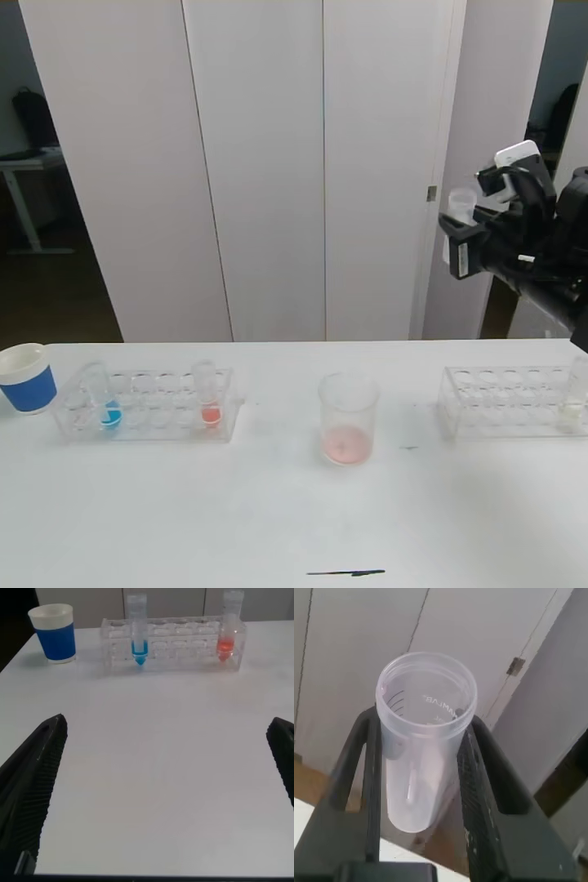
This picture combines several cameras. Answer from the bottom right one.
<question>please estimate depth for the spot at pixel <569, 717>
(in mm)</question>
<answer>903 mm</answer>
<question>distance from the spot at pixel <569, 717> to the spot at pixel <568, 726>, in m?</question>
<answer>0.027 m</answer>
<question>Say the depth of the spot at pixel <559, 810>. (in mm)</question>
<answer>1464 mm</answer>
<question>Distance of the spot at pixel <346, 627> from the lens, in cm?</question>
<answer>100.2 cm</answer>
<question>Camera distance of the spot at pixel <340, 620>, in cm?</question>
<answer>99.3 cm</answer>
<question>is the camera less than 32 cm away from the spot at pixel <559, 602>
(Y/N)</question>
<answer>N</answer>
